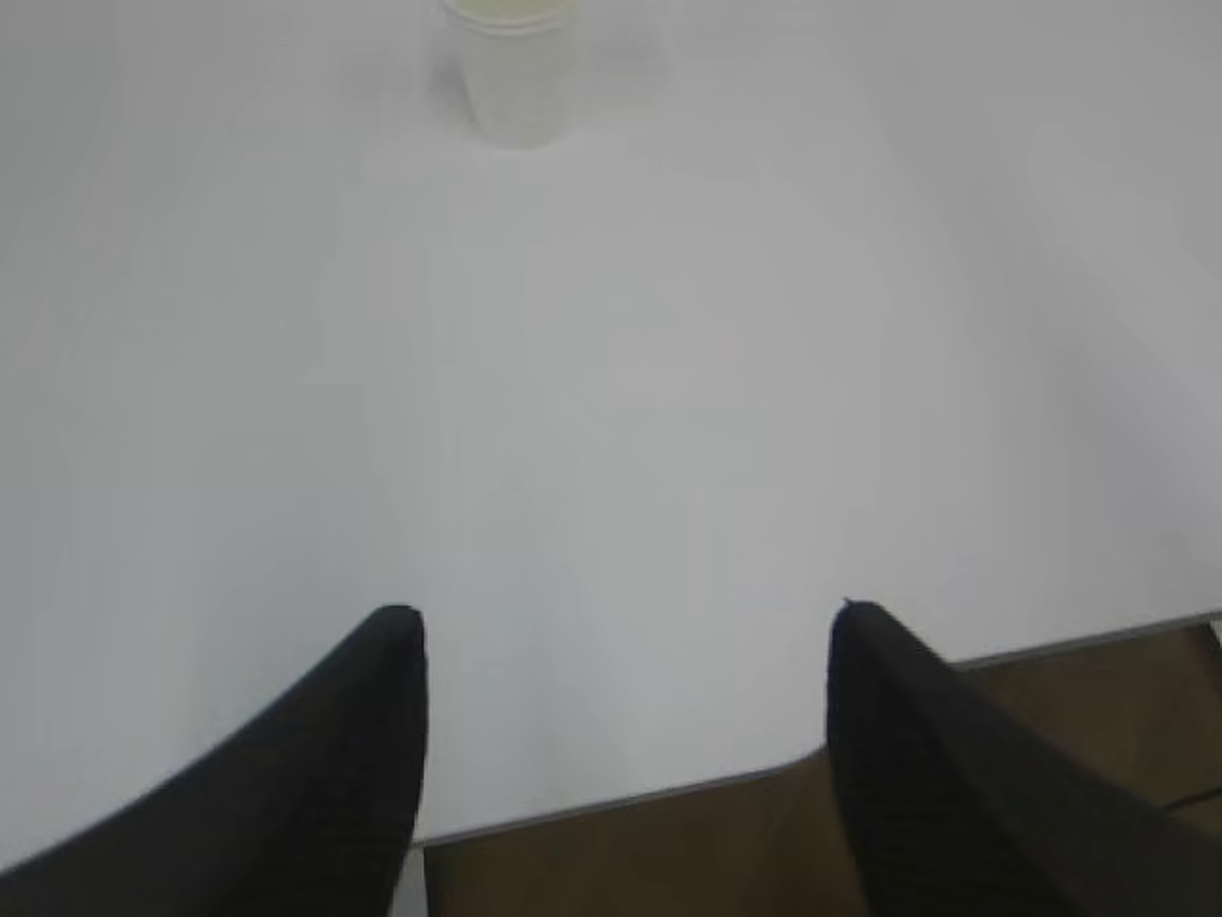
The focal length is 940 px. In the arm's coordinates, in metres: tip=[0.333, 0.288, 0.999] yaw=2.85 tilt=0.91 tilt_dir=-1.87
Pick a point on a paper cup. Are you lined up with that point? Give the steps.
Paper cup: at (512, 73)
Going straight down, the gripper lands at: (602, 880)
Error right in the image ≈ -0.052 m
Error up in the image ≈ 0.360 m
Image right, in the arm's axes = (cos(yaw), sin(yaw)) = (cos(2.85), sin(2.85)) = (-0.958, 0.287)
Image up, in the arm's axes = (-sin(yaw), cos(yaw)) = (-0.287, -0.958)
Move = error right × image right + error up × image up = -0.052 × (-0.958, 0.287) + 0.360 × (-0.287, -0.958) = (-0.054, -0.360) m
New position = tip + move = (0.333, 0.288) + (-0.054, -0.360) = (0.279, -0.072) m
Length of the move = √((-0.054)² + (-0.360)²) = 0.364 m
Lined up (within 0.02 m)? 0.364 ≥ 0.02, so no
